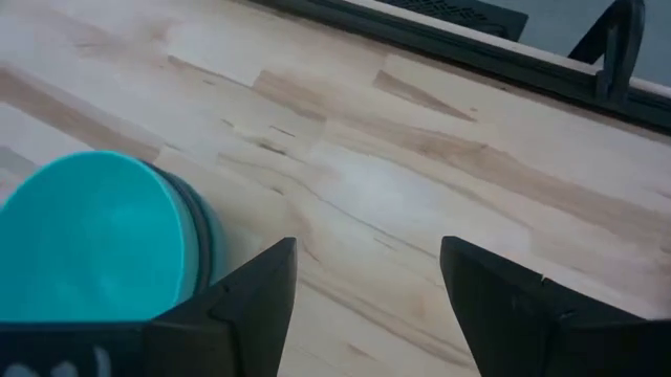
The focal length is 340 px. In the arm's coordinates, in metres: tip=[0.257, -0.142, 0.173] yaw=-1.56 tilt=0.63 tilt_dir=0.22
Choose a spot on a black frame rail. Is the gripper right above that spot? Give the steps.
Black frame rail: at (602, 92)
Spot straight below the gripper: (383, 268)
Gap right in the picture ~ 0.182 m
Gap up in the picture ~ 0.136 m
Picture right, in the arm's axes = (cos(yaw), sin(yaw)) = (cos(-1.56), sin(-1.56)) = (0.011, -1.000)
Picture up, in the arm's axes = (-sin(yaw), cos(yaw)) = (1.000, 0.011)
Move = gap right * picture right + gap up * picture up = 0.182 * (0.011, -1.000) + 0.136 * (1.000, 0.011) = (0.138, -0.181) m
Target = tip + move = (0.257, -0.142) + (0.138, -0.181) = (0.395, -0.323) m
Length of the move = sqrt(0.138**2 + (-0.181)**2) = 0.228 m
Lined up (within 0.02 m)? 0.228 >= 0.02, so no
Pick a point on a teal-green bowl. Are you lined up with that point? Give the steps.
Teal-green bowl: at (99, 241)
Spot straight below the gripper: (383, 268)
Gap right in the picture ~ -0.217 m
Gap up in the picture ~ 0.018 m
Picture right, in the arm's axes = (cos(yaw), sin(yaw)) = (cos(-1.56), sin(-1.56)) = (0.011, -1.000)
Picture up, in the arm's axes = (-sin(yaw), cos(yaw)) = (1.000, 0.011)
Move = gap right * picture right + gap up * picture up = -0.217 * (0.011, -1.000) + 0.018 * (1.000, 0.011) = (0.016, 0.217) m
Target = tip + move = (0.257, -0.142) + (0.016, 0.217) = (0.273, 0.075) m
Length of the move = sqrt(0.016**2 + 0.217**2) = 0.218 m
Lined up (within 0.02 m)? 0.218 >= 0.02, so no
